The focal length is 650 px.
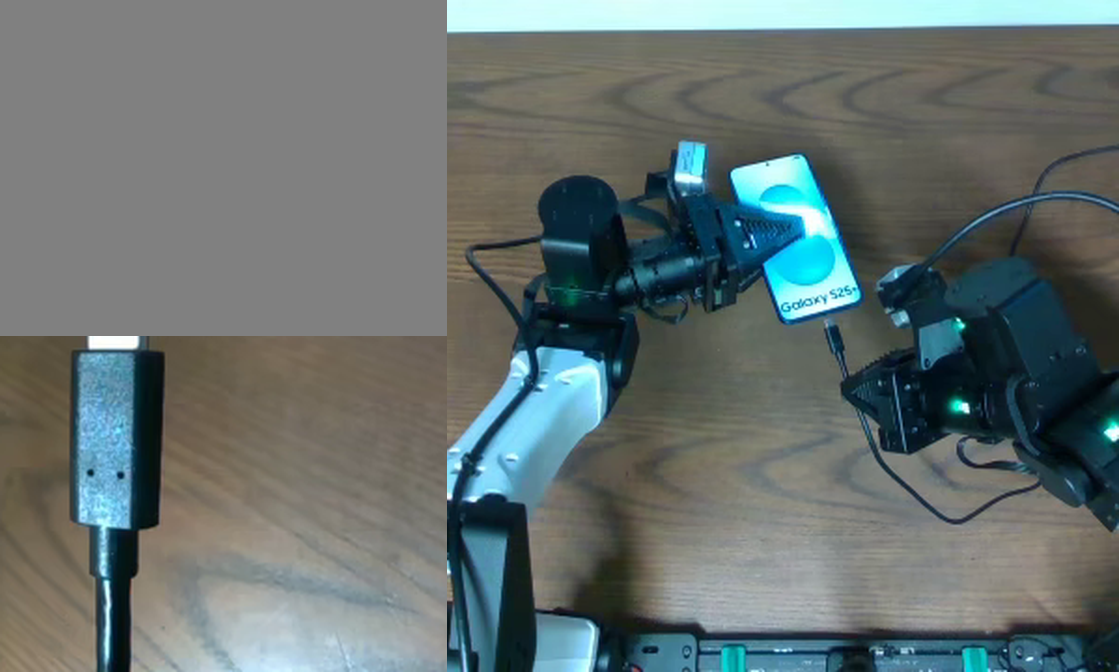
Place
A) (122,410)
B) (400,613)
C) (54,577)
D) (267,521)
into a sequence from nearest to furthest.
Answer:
(122,410), (400,613), (267,521), (54,577)

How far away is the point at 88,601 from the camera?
0.347m

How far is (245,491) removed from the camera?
12.50 inches

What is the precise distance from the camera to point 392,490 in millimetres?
291

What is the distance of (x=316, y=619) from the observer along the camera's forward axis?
0.979ft

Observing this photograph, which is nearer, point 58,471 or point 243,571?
point 243,571

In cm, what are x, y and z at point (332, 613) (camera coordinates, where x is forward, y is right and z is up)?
(29.6, 4.6, -4.8)

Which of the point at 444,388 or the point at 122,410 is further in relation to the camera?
the point at 444,388

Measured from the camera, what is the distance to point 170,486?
333 mm

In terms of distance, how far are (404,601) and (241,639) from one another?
74 mm

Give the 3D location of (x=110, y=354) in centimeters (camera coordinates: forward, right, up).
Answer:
(8.8, -1.6, 2.1)

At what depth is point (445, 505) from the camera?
283mm

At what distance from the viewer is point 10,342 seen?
0.388 m

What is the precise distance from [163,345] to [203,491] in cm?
8.3

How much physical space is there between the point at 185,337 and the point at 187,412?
0.040m

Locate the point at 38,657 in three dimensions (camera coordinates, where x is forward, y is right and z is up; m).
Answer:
(0.358, -0.106, -0.088)

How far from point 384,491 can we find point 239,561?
0.072m

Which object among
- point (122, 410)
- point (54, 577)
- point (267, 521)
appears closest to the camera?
point (122, 410)

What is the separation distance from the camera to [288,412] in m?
0.312

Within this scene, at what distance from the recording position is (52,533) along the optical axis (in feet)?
1.188

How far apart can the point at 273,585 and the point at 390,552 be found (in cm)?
5.3

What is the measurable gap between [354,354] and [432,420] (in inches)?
1.76
